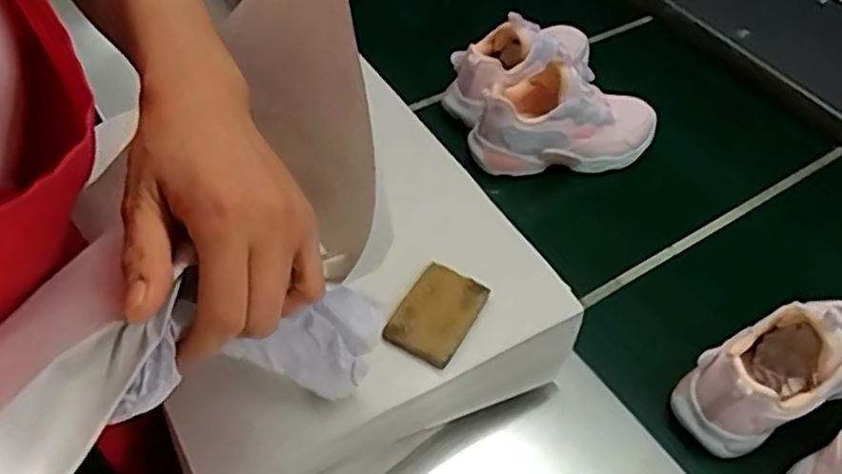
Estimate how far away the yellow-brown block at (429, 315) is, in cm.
49.9
